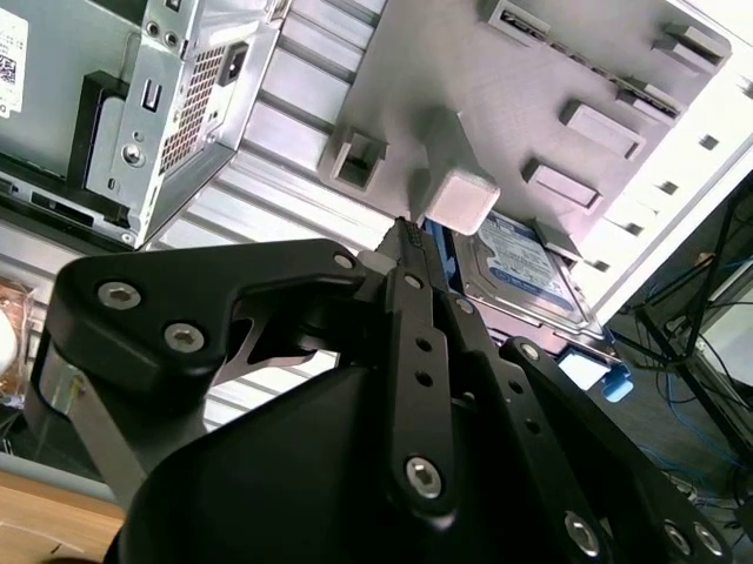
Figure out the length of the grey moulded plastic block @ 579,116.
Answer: ~0.062 meters.
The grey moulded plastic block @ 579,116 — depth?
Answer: ~0.316 meters.
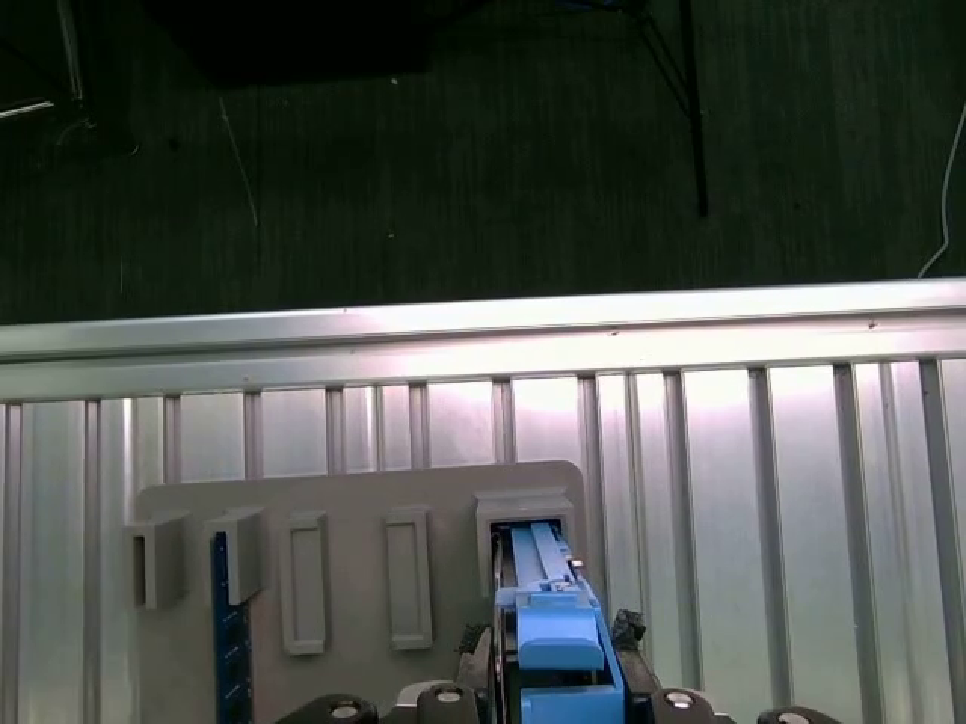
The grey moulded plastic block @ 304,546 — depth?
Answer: ~0.260 meters.
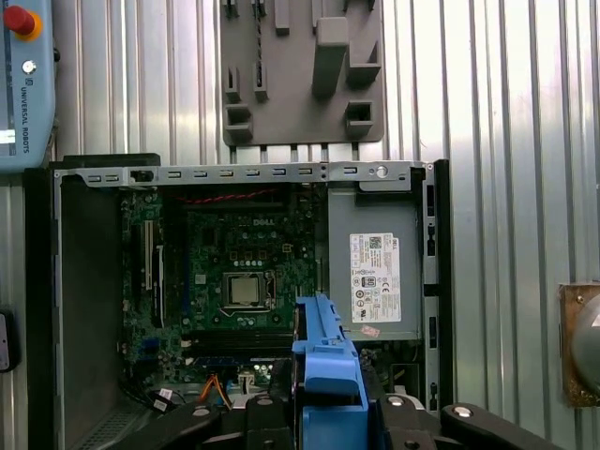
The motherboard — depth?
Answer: ~0.464 meters.
